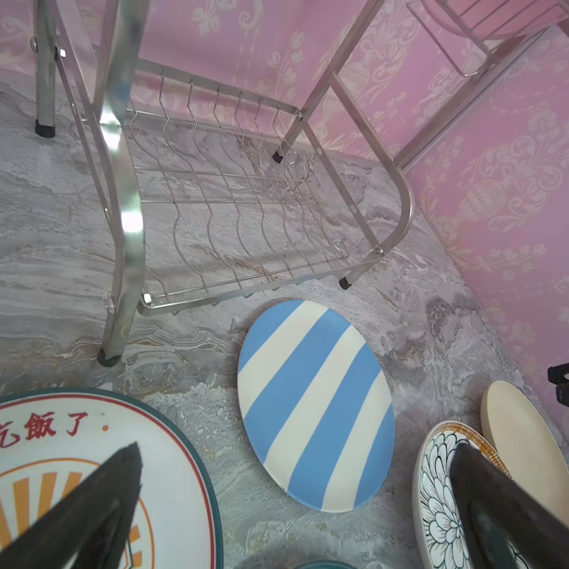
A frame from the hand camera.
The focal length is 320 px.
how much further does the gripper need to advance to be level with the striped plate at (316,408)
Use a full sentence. Counting only the direction the gripper points, the striped plate at (316,408) is ahead of the jaw tips by 18.3 cm.
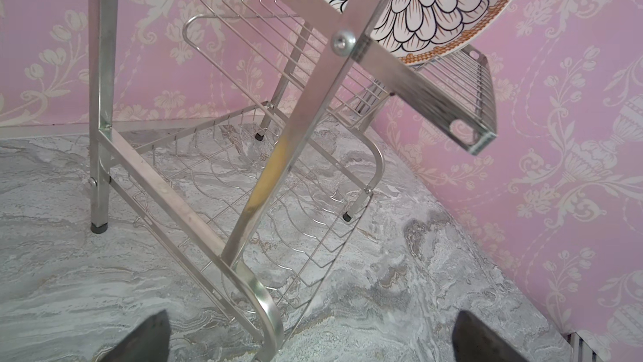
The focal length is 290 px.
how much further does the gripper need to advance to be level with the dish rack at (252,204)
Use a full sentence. Counting only the direction the gripper points, the dish rack is ahead of the jaw tips by 9.6 cm.
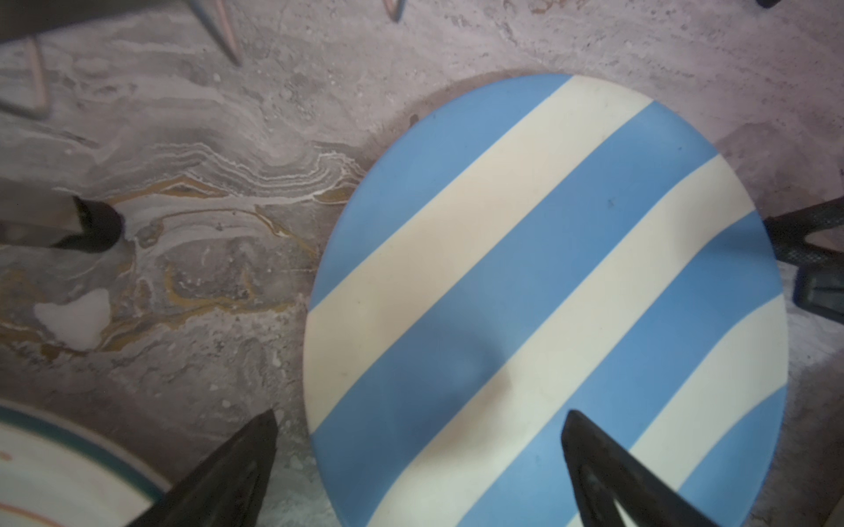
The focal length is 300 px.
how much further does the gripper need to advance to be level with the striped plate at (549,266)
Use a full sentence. Counting only the direction the gripper points, the striped plate at (549,266) is ahead of the jaw tips by 4.5 cm.
